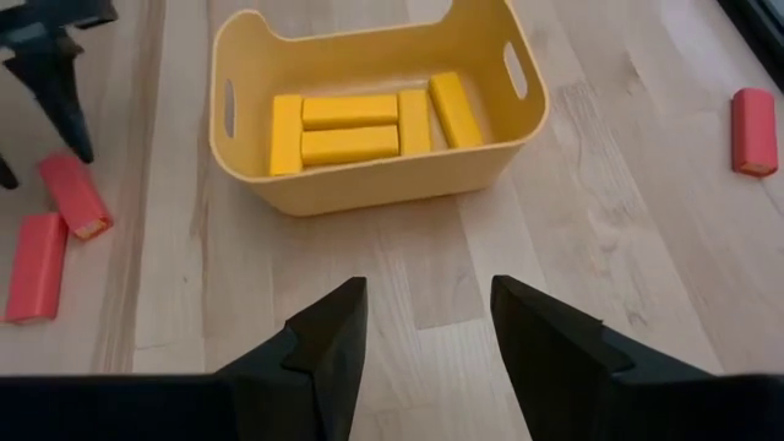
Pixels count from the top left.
If the red block @ (64, 170) were pushed farther away from the gripper in the camera view, which side of the gripper would it end up on, left or right? left
If the left side of the image is trimmed away right up to the gripper, is the red block @ (64, 170) removed? yes
